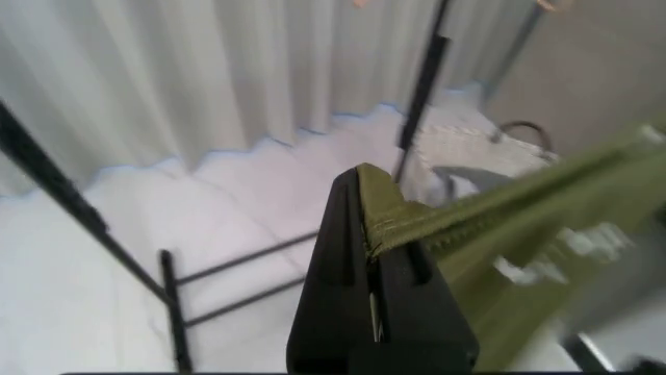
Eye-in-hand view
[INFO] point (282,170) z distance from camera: 1.39 meters
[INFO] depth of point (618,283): 1.16 meters
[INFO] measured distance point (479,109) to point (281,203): 1.16 meters
